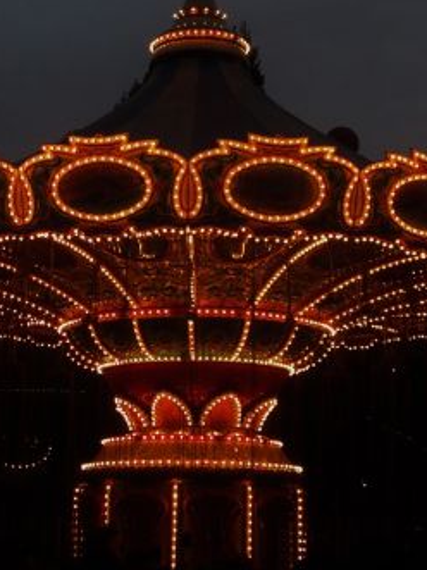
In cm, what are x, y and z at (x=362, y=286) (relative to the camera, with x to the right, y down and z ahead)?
(139, 2, 1271)

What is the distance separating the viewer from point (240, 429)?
481 inches

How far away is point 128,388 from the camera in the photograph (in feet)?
40.6

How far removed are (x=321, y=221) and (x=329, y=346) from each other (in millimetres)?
4206

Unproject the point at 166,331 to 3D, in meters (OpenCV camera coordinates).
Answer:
(-0.42, 0.41, 11.96)

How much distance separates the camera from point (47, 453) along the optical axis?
1997 centimetres

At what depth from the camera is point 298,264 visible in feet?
38.4

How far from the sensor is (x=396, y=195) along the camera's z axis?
385 inches

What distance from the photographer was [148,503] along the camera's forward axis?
37.8 ft

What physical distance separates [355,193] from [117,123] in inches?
105

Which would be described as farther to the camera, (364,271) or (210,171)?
(364,271)

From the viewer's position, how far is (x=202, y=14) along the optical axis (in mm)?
12550

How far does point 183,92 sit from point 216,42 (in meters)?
1.02

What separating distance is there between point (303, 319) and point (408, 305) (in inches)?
58.2

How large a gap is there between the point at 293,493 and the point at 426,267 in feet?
7.52

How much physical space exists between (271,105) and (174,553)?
3.91m

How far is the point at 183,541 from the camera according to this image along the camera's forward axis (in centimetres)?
1131

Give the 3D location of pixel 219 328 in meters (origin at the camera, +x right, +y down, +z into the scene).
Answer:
(0.05, 0.38, 11.95)

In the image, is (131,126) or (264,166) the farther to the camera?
(131,126)

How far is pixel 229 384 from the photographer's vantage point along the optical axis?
12104 mm

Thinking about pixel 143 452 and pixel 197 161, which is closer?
pixel 197 161
